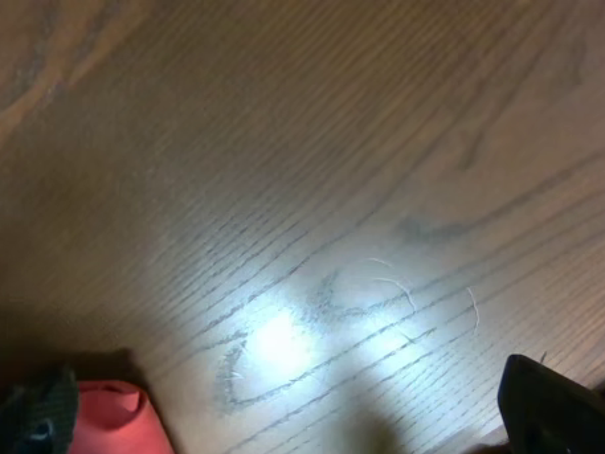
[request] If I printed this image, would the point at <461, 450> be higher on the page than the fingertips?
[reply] No.
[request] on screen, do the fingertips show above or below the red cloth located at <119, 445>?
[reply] In the shot, the fingertips are above the red cloth located at <119, 445>.
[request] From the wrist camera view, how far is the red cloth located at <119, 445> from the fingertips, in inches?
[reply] 8.6 inches, roughly.
